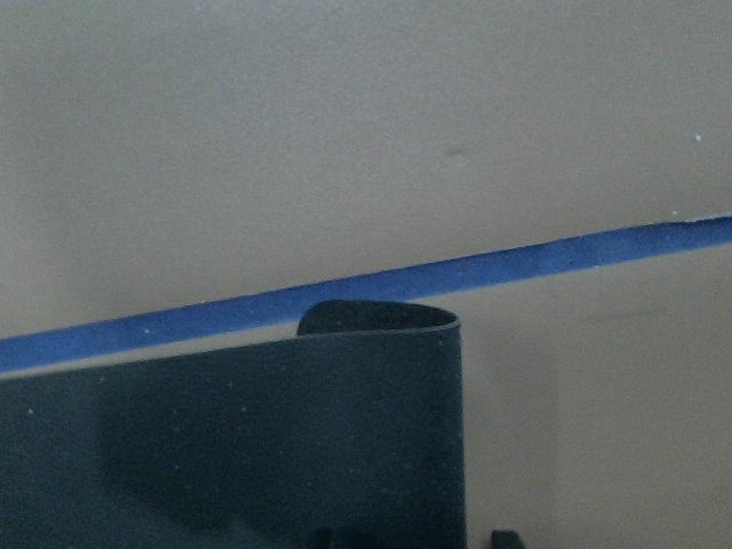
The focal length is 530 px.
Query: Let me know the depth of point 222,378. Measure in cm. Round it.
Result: 14 cm
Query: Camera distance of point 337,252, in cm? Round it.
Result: 16 cm
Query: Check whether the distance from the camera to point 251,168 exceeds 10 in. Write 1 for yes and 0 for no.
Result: 0
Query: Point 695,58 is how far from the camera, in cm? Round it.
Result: 16 cm
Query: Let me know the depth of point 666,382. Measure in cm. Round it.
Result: 17 cm
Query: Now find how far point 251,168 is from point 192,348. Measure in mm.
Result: 58 mm
